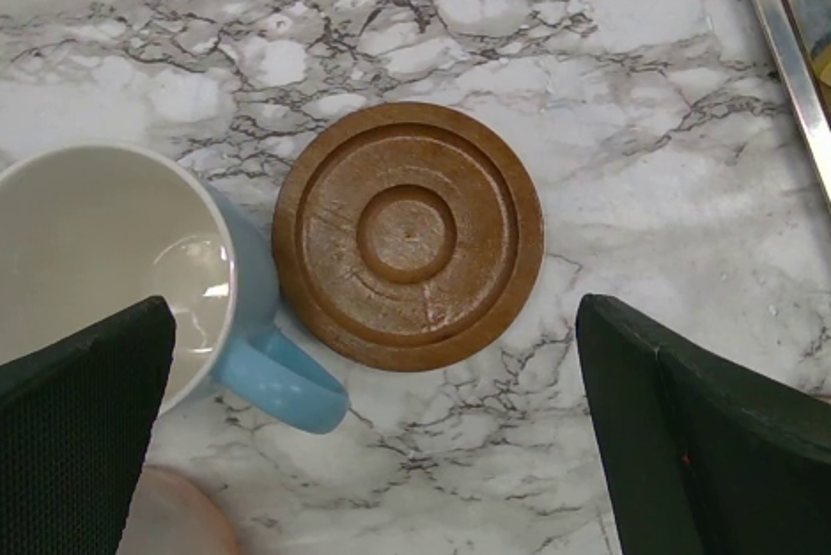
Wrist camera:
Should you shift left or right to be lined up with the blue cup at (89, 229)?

left

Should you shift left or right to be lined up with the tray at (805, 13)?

right

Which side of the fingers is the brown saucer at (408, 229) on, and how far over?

8mm right

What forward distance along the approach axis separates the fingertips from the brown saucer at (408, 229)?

100mm

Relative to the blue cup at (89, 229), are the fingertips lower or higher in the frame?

lower

